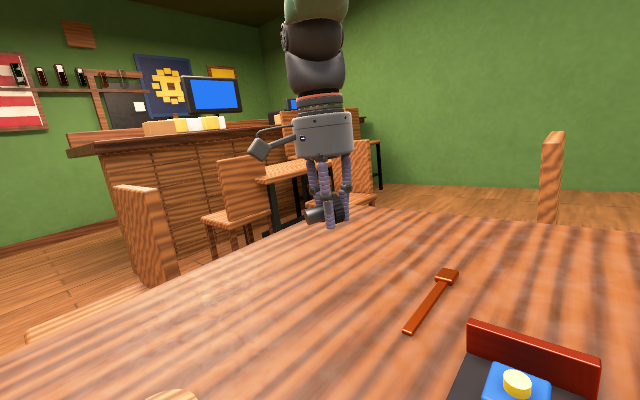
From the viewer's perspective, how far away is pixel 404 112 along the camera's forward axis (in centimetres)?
449.1

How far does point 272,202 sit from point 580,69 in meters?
3.62

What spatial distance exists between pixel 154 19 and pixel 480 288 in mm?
5926

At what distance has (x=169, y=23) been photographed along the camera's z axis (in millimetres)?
4782

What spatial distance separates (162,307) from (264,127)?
2901mm

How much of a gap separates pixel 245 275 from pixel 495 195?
376.4 cm

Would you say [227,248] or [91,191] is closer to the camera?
[227,248]

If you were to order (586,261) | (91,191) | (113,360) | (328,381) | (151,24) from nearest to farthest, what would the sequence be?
(328,381) → (113,360) → (586,261) → (91,191) → (151,24)

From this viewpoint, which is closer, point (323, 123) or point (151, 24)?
point (323, 123)

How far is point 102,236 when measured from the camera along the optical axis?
391.8cm

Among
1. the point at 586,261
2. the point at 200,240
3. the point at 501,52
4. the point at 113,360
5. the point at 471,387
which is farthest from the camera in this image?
the point at 501,52

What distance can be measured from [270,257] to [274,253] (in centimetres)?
2.4

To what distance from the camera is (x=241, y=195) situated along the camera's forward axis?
2.12m

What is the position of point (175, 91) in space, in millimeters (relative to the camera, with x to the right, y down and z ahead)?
(-2446, -1837, 4823)

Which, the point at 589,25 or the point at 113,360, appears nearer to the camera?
the point at 113,360

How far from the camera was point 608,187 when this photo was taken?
3204mm

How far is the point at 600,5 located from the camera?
114.00 inches

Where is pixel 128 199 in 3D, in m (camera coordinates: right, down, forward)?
(-0.719, -0.002, 1.070)

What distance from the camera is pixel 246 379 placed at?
0.38 metres

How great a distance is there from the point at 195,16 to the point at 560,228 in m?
6.20

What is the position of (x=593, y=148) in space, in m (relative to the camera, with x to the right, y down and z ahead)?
(3.073, -0.579, 3.201)

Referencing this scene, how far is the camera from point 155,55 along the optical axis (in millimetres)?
4588

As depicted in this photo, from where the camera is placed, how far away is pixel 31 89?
3.56 metres
